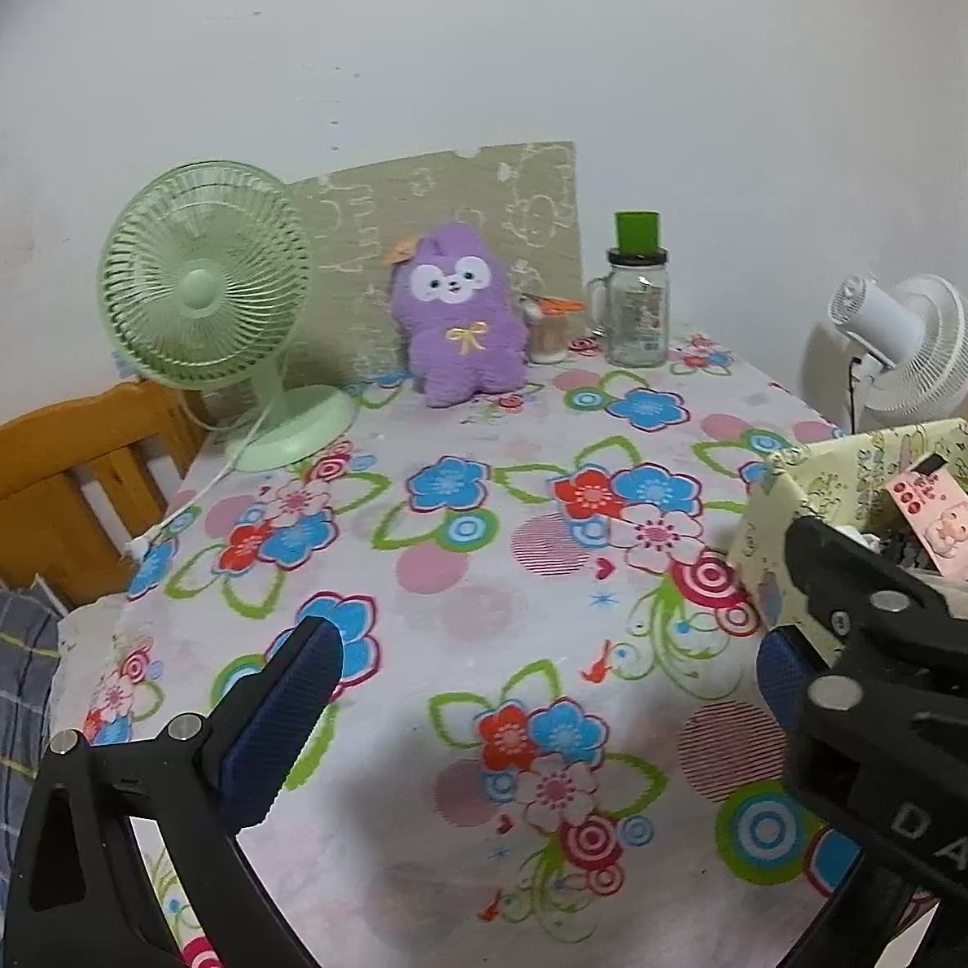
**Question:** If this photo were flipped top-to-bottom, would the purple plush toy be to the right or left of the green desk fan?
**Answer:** right

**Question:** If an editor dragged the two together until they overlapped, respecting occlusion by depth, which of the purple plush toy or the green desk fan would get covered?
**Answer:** the purple plush toy

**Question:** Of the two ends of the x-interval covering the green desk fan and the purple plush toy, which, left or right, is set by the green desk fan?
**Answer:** left

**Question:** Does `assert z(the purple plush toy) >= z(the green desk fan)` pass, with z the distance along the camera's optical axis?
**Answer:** yes

